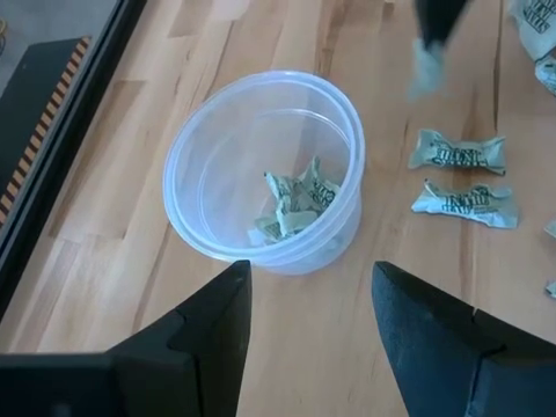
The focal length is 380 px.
**Tell me the along-axis distance from the gripper's tips to the translucent round cup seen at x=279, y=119. I need it in centimetres. Just the number.**
12.7

**Left or right: where is the translucent round cup relative to the jaws?**
left

